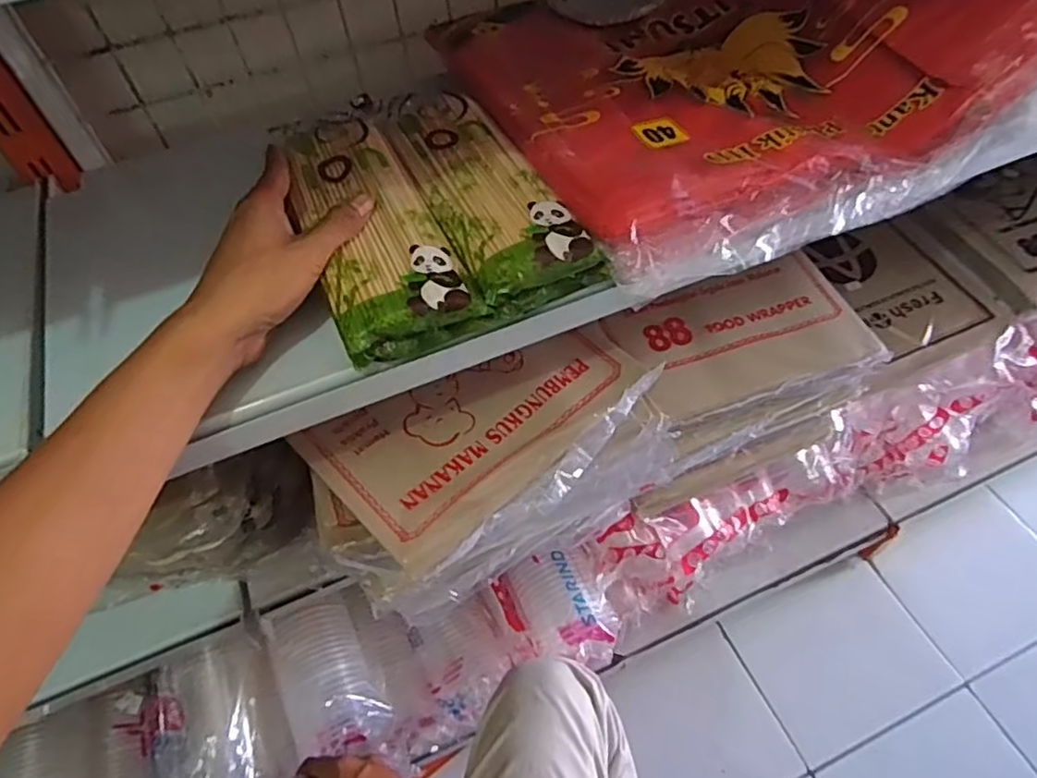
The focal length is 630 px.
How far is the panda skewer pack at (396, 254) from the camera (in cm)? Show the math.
Edges: (329, 119), (423, 355)
Actual size ~ 17.5 cm
Size in the image = sqrt((423 - 329)**2 + (355 - 119)**2) = 254 px
Distance = focal length * actual size / size in the image = 630 * 17.5 / 254 = 43.4 cm
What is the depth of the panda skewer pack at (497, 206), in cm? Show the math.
Edges: (423, 92), (553, 303)
Actual size ~ 18.0 cm
Size in the image = sqrt((553 - 423)**2 + (303 - 92)**2) = 248 px
Distance = focal length * actual size / size in the image = 630 * 18.0 / 248 = 45.7 cm
